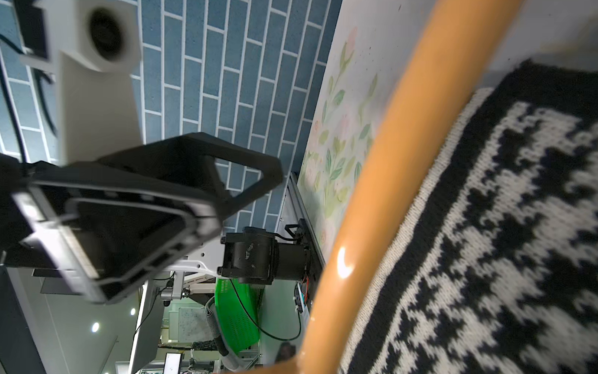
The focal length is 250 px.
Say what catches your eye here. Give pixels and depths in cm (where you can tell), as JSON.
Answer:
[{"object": "scarf", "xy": [514, 247], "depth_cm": 12.2}, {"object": "hanger", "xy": [373, 170]}]

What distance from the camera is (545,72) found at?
12.7 centimetres

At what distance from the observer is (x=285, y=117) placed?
2.119ft

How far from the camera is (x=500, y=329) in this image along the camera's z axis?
0.398 ft

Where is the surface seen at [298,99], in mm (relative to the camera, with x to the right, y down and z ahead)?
(-1, -198, 634)

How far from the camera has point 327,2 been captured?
1.848 feet

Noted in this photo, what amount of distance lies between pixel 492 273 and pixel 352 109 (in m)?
0.29

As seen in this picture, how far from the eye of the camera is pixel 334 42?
50.4 cm

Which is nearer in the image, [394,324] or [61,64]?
[61,64]

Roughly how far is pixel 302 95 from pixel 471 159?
525 mm

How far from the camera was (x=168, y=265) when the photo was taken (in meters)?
0.14

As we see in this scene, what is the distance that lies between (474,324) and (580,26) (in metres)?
0.15

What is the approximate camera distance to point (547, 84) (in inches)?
4.89

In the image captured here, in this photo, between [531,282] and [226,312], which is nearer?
[531,282]

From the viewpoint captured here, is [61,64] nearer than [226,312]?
Yes

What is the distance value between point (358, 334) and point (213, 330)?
2.089 ft

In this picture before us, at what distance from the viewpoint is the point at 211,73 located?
0.58m

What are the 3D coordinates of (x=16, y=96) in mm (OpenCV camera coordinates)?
(-593, -175, 533)
